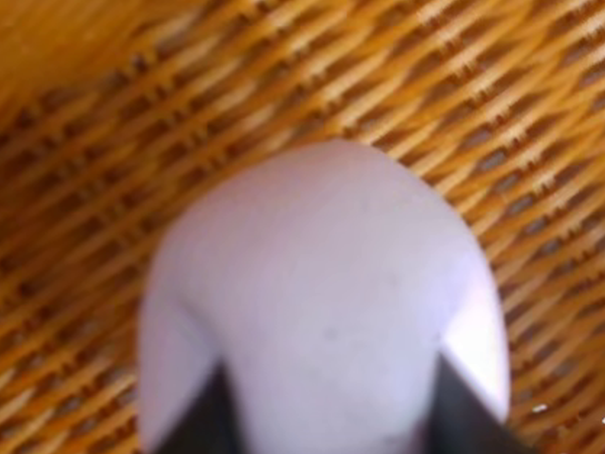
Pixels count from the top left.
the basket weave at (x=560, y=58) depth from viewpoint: 6.3 inches.
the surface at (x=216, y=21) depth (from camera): 5.9 inches.
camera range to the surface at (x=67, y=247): 6.2 inches.
